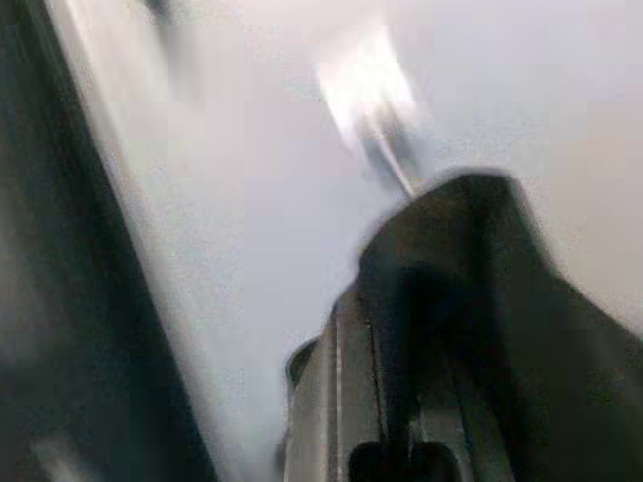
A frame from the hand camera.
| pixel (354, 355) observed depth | 7.7 centimetres. |
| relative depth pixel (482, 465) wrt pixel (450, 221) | -2.7 centimetres. |
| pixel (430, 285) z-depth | 8.0 centimetres. |
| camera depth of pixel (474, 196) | 10.0 centimetres. |
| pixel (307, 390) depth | 7.5 centimetres. |
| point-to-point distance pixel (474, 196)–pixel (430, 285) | 2.9 centimetres. |
